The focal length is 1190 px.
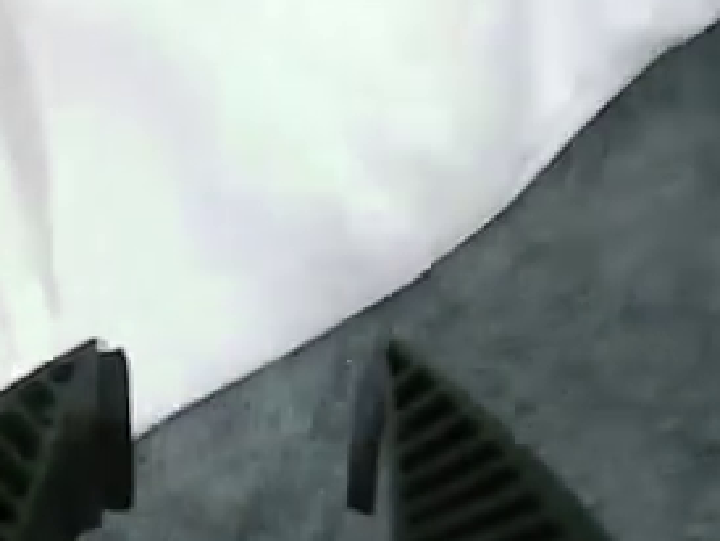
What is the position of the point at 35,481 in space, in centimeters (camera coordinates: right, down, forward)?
(-2.9, 1.9, 10.5)

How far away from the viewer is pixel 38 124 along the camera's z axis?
179mm

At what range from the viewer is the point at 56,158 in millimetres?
182

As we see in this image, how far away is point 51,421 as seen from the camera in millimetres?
114

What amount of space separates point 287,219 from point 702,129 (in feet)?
0.234

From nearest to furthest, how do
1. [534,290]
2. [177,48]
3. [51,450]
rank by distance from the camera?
1. [51,450]
2. [177,48]
3. [534,290]

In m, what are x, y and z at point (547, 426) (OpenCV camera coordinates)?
(0.033, 0.028, 0.220)

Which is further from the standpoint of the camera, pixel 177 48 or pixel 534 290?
pixel 534 290

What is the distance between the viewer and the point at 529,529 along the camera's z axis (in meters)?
0.103

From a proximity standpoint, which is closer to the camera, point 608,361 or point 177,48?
point 177,48

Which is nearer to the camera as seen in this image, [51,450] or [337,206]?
[51,450]

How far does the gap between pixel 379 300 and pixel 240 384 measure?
1.09 inches

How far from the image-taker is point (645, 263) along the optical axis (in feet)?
0.701

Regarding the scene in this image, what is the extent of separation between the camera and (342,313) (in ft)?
0.667

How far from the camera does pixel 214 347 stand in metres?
0.200

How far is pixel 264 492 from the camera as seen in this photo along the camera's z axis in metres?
0.212

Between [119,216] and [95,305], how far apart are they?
0.016 metres

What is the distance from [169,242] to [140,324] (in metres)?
0.015

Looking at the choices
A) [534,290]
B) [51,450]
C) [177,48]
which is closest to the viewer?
[51,450]

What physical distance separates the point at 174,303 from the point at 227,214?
0.018 m

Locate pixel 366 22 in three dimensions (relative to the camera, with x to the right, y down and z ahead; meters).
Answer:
(0.001, -0.039, 0.187)

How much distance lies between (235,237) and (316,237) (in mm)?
14

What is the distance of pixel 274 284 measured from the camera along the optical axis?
0.198 meters
